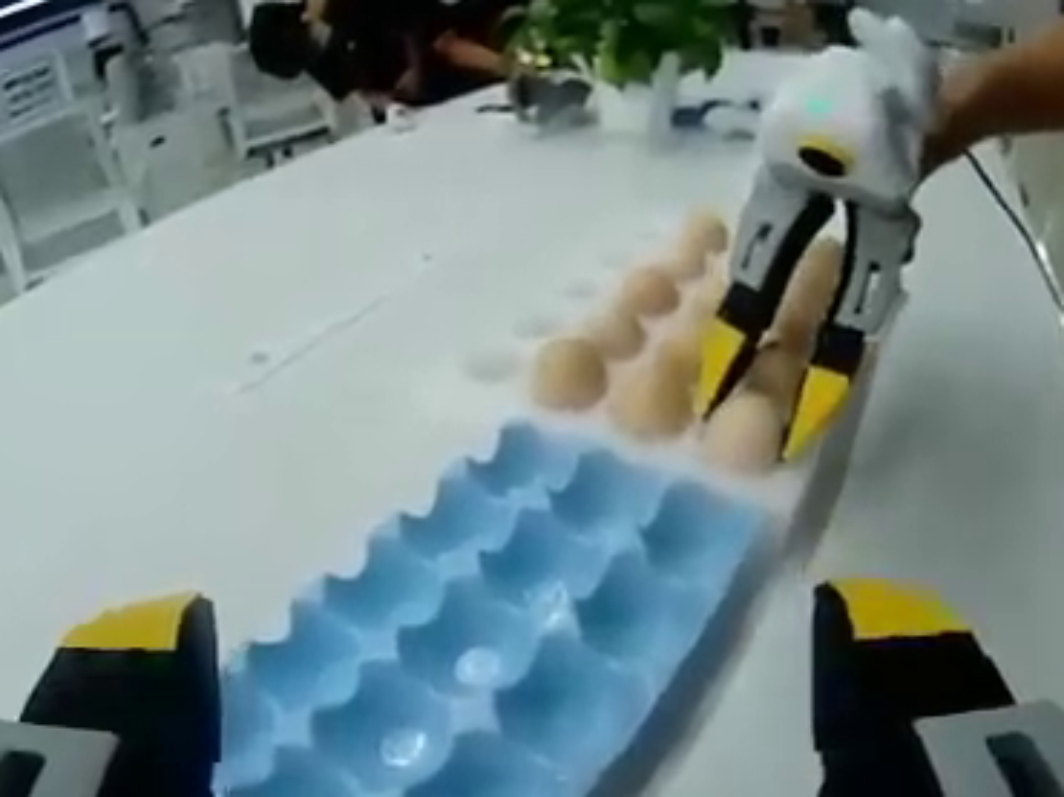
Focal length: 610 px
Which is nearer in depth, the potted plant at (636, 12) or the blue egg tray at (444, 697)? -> The blue egg tray
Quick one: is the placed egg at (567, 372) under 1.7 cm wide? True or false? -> False
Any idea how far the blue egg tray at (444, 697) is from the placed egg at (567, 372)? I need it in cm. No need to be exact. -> 18 cm
